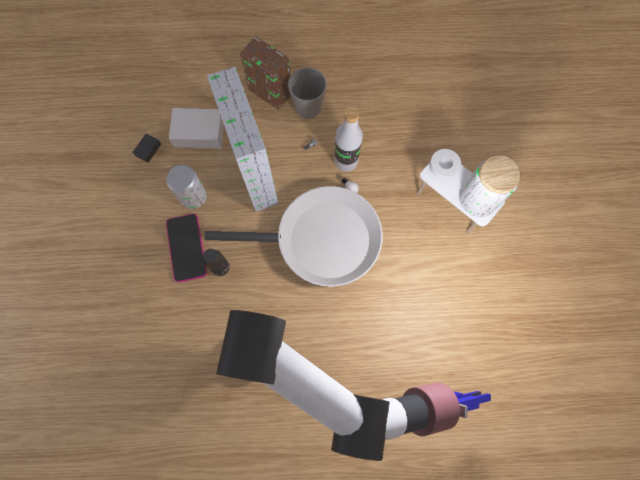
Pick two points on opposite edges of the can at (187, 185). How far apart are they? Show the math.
Actual size ≈ 6.2 cm
Edge pixels: (175, 195), (197, 178)
Size in pixels = √((197 − 175)² + (195 − 178)²) = 28 px
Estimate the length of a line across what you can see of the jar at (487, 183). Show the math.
Actual size ≈ 8.3 cm
Edge pixels: (475, 171), (504, 200)
Size in pixels = √((504 − 475)² + (200 − 171)²) = 41 px
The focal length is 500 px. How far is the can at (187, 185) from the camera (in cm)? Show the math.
Distance = focal length × actual size ÷ size in pixels = 500 × 6.2 ÷ 28 = 110.7 cm
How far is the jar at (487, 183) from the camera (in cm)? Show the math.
Distance = focal length × actual size ÷ size in pixels = 500 × 8.3 ÷ 41 = 101.2 cm
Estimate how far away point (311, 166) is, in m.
1.254
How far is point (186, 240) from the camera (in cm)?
119.3
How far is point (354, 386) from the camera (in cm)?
111.1
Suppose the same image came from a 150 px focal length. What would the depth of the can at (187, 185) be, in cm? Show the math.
Distance = focal length × actual size ÷ size in pixels = 150 × 6.2 ÷ 28 = 33.2 cm
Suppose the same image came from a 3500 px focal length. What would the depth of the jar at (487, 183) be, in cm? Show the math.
Distance = focal length × actual size ÷ size in pixels = 3500 × 8.3 ÷ 41 = 708.5 cm
